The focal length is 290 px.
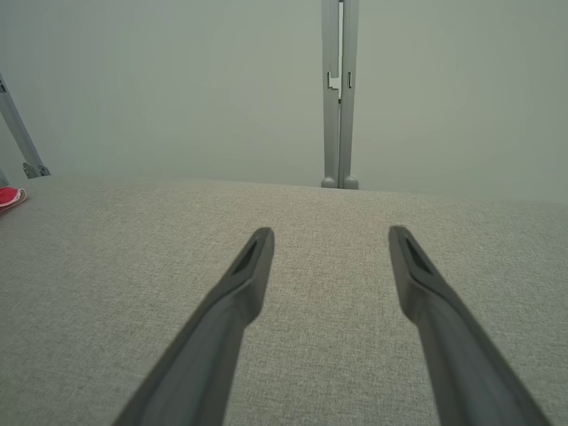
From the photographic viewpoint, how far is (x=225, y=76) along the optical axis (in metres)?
0.71

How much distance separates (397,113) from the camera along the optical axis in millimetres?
639

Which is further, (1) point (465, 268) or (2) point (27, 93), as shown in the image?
(2) point (27, 93)

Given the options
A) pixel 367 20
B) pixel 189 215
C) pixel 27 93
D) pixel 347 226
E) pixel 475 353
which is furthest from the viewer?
pixel 27 93

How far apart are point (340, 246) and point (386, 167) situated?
47.4 cm

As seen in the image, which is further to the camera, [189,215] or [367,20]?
[367,20]

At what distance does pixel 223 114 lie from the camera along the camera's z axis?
760mm

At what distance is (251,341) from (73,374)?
127mm

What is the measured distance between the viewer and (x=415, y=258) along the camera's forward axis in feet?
0.28

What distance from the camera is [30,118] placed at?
95.4 cm

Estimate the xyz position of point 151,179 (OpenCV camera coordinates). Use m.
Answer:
(-0.222, -0.057, 0.525)

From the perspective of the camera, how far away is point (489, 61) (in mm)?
533

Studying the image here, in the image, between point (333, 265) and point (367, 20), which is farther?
point (367, 20)

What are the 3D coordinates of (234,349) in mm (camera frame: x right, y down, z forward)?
(-12, 33, 73)

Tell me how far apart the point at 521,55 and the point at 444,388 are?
71.5 cm

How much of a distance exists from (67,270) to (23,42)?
863 millimetres

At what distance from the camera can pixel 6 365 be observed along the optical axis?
0.765ft

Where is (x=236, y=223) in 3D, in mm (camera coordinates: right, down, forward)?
(-55, 13, 362)

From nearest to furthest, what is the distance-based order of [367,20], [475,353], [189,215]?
[475,353] → [189,215] → [367,20]

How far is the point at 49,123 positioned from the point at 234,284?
113.8cm

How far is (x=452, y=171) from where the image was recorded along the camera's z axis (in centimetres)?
66.3

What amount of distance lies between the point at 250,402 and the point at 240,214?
0.23 m

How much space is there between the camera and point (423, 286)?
0.07 metres
